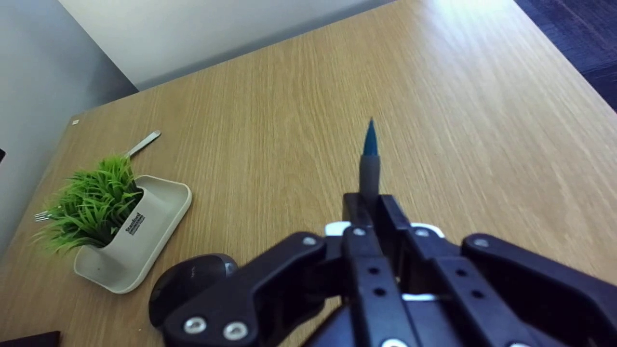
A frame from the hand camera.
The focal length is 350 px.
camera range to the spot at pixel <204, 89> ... 56 cm
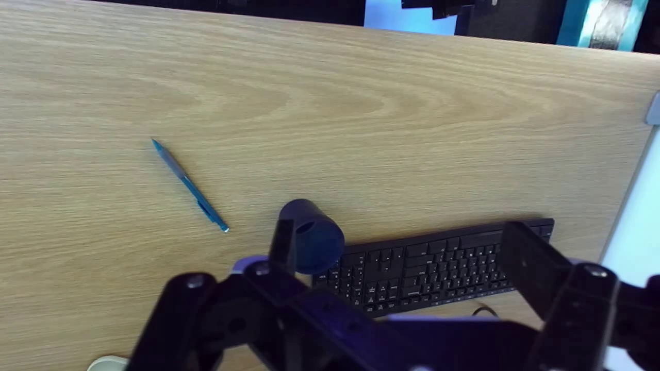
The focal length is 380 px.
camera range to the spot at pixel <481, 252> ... 61 cm
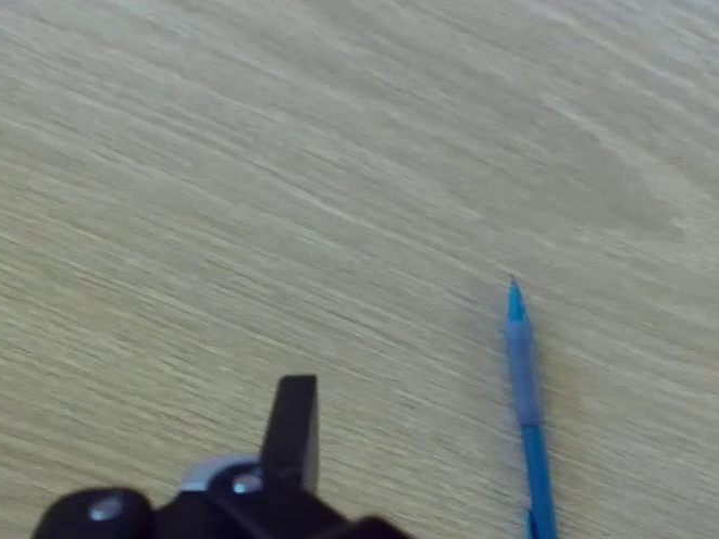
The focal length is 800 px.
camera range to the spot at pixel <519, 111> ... 29 cm
